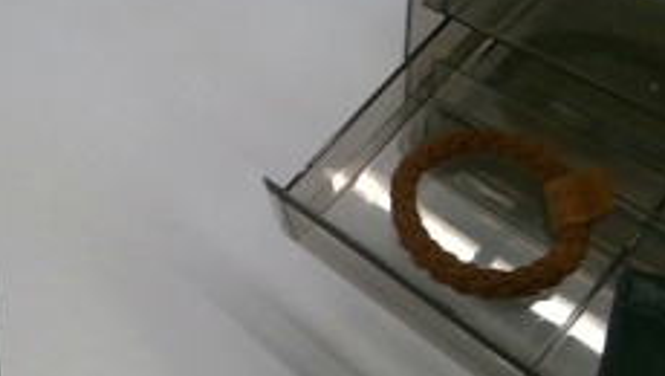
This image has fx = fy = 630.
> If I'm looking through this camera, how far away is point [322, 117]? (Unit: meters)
0.256m
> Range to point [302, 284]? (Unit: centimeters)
21.8cm
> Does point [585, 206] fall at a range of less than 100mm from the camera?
Nope
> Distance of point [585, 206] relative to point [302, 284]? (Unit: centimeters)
9.1cm
